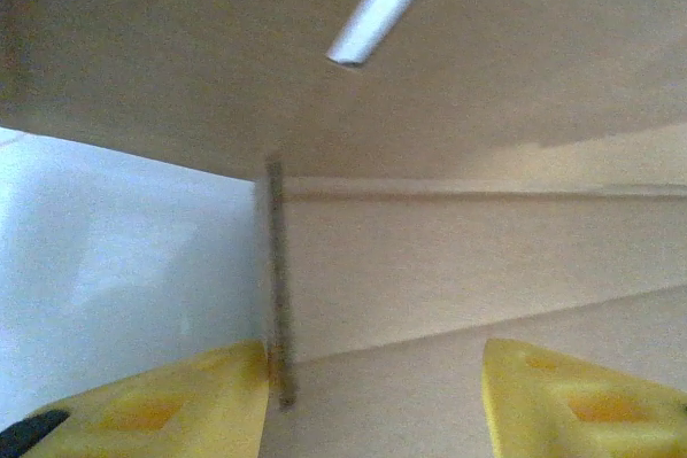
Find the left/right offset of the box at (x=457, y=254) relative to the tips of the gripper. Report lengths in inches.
1.3 inches to the right

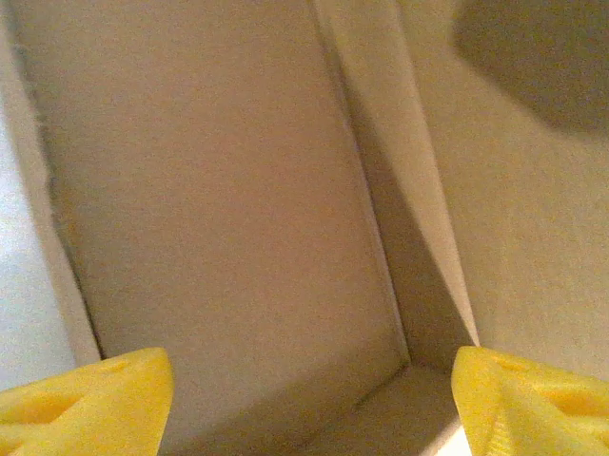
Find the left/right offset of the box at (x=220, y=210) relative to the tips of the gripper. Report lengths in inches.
1.5 inches to the left

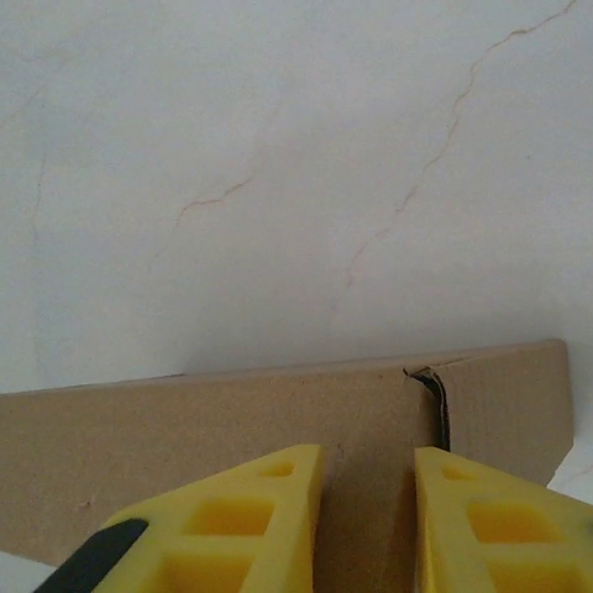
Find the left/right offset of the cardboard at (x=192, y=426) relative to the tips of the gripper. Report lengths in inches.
1.8 inches to the left

